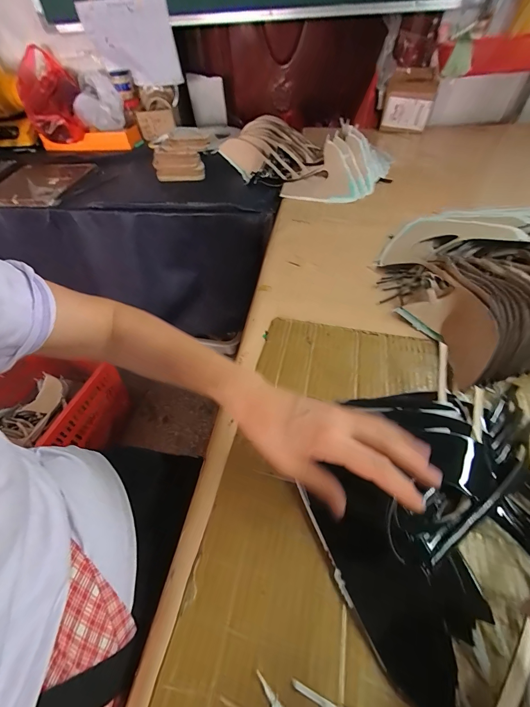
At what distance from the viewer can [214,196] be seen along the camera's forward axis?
892mm

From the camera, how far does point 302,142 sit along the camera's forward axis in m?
0.860

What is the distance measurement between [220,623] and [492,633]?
0.709 feet

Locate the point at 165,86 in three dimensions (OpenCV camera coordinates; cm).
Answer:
(-34.5, -92.7, 105.1)

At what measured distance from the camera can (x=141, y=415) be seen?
120.6 cm

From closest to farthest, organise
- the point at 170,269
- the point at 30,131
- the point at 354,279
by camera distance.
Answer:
the point at 354,279
the point at 170,269
the point at 30,131

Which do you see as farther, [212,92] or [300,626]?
[212,92]

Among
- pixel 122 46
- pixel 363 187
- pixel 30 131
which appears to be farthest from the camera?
pixel 30 131

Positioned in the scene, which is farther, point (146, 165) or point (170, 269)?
point (146, 165)

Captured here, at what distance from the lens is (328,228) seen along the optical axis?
2.130ft

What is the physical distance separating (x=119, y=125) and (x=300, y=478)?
1.391 m

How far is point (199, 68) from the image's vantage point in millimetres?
1188

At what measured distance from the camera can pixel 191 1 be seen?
36.06 inches

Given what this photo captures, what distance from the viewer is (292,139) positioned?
32.59 inches

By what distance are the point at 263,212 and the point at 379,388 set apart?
552 mm

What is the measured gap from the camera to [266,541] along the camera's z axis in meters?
0.285

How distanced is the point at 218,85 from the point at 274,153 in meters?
0.638

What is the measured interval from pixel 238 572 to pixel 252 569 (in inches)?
0.49

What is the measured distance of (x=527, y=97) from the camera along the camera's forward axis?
0.926m

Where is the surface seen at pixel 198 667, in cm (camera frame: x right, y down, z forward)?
(-5.1, 24.1, 23.2)

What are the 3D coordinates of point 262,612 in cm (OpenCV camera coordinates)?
(-0.2, 21.5, 25.2)

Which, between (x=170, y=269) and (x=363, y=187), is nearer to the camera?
(x=363, y=187)

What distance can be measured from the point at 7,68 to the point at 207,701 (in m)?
1.768
